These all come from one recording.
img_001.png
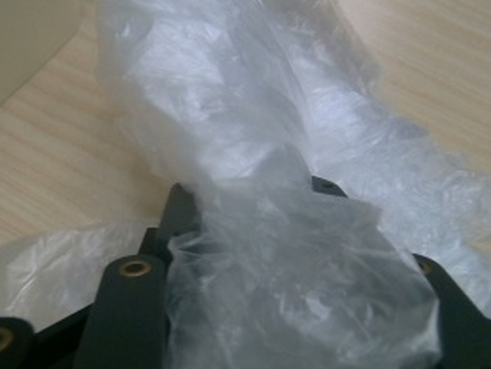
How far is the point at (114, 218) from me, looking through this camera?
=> 12.5cm
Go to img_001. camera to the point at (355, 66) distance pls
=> 18.1cm
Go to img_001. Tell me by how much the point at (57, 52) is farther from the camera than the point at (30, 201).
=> 3.1cm
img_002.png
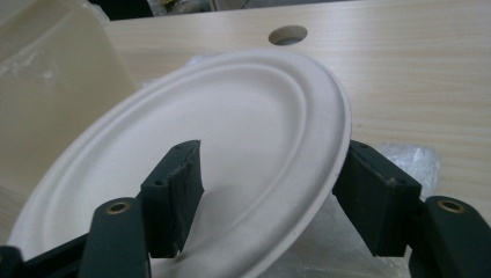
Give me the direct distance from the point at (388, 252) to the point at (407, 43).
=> 26.7cm
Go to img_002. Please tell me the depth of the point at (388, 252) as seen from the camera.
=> 7.2cm
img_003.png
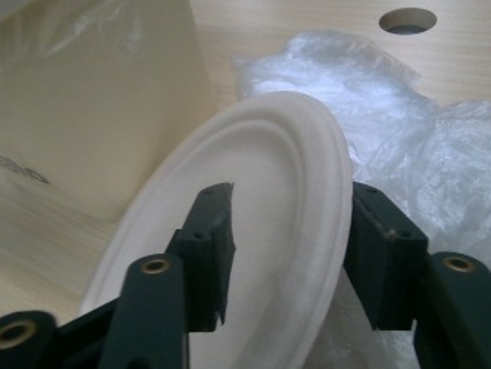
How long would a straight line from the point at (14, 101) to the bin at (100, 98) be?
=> 3.9cm
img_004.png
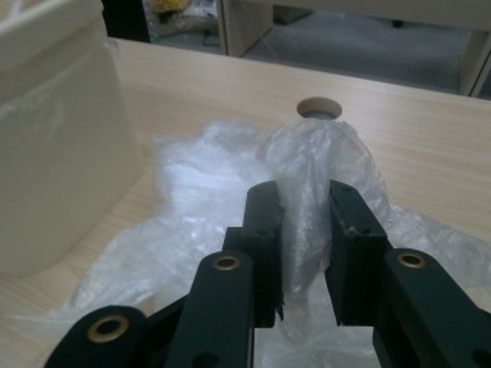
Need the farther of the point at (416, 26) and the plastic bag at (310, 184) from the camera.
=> The point at (416, 26)
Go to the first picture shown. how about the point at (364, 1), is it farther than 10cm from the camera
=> Yes
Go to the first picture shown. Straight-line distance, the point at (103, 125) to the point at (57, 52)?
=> 4.5cm
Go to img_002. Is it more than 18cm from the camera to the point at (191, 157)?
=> No
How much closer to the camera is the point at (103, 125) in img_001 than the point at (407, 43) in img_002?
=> 11.5cm
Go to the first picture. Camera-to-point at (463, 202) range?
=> 14.9cm
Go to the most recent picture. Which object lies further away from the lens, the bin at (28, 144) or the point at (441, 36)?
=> The point at (441, 36)
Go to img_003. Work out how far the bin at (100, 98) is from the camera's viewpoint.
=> 17.7cm
